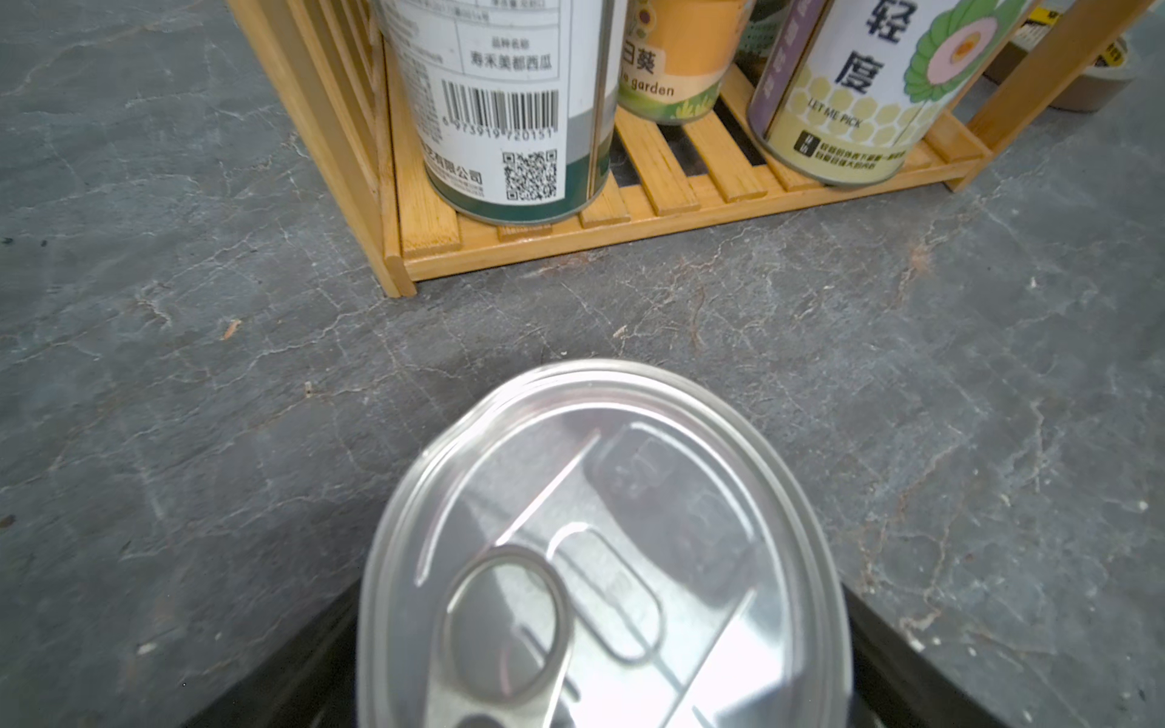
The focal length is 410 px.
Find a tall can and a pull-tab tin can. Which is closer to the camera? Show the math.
Tall can: pixel (507, 69), depth ≈ 10.4 cm
Pull-tab tin can: pixel (543, 633), depth ≈ 6.6 cm
Depths: 6.6 < 10.4
Closer to the camera: pull-tab tin can
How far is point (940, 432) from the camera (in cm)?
15.3
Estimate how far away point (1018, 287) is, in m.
0.19
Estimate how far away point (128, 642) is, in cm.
10.4
